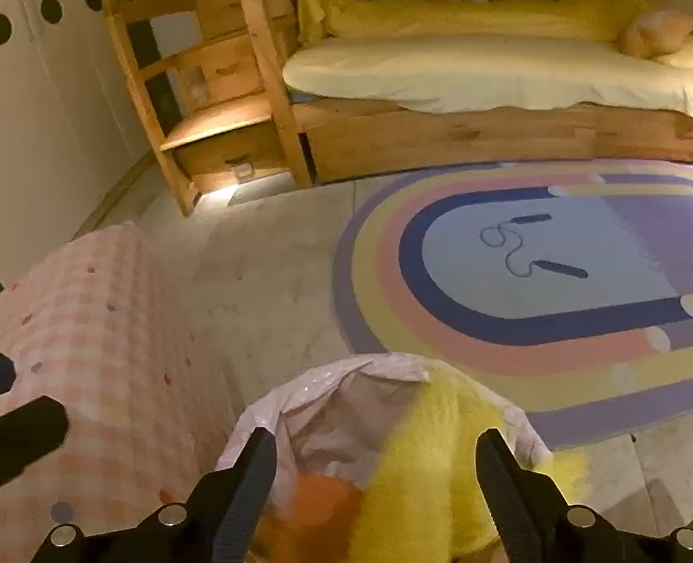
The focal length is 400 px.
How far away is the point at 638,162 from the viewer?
106.7 centimetres

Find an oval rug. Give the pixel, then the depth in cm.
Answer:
(562, 286), 72.9 cm

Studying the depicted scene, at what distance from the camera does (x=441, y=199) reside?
41.24 inches

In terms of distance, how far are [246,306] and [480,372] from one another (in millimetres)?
527

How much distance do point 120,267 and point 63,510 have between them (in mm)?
287

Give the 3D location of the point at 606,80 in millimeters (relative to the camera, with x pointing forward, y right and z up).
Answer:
(931, 779, 666)

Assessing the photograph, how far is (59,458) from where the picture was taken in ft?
0.590

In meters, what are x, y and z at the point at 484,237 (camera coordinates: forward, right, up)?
(0.890, 0.320, 0.108)

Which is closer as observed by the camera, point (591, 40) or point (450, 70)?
point (450, 70)

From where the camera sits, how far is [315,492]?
34.0 centimetres

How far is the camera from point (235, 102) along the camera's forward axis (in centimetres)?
135.5

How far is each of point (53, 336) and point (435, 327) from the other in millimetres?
617

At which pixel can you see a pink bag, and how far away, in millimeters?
(266, 416), 335 millimeters

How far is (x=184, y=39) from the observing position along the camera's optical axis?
6.881 feet

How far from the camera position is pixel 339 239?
996mm

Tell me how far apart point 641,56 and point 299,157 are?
4.946 ft

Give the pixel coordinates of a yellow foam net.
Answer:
(421, 518)

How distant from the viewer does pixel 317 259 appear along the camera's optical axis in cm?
95.2

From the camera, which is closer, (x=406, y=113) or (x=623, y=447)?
(x=623, y=447)

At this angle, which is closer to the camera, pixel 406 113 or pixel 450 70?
pixel 450 70
